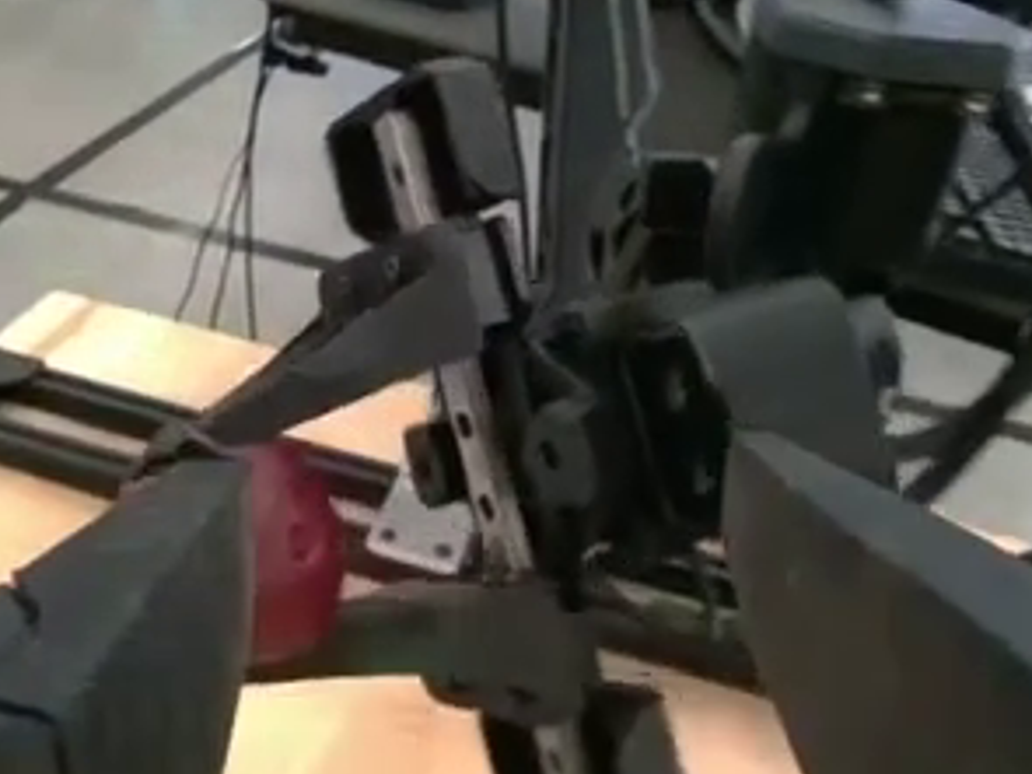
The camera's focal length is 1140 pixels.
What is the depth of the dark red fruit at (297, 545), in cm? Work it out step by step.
Real span ≈ 4.0 cm
Opposite edges: (295, 446), (300, 652)
Apparent span = sqrt((300 - 295)^2 + (652 - 446)^2) = 206 px
Distance = focal length * real span / apparent span = 1140 * 4.0 / 206 = 22.1 cm
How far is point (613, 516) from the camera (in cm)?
24.5
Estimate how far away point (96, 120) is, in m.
3.229
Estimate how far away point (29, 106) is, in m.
3.267
